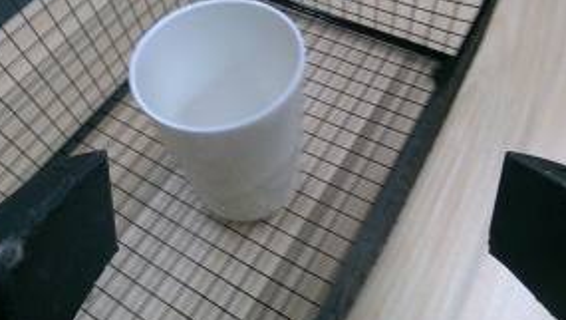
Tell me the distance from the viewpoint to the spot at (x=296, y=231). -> about 9.8 inches
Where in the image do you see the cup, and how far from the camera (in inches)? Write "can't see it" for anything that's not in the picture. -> (x=225, y=106), 9.7 inches
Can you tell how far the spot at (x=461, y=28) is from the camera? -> about 12.7 inches
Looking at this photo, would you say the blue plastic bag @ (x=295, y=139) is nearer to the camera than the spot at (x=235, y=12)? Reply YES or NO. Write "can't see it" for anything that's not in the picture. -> can't see it
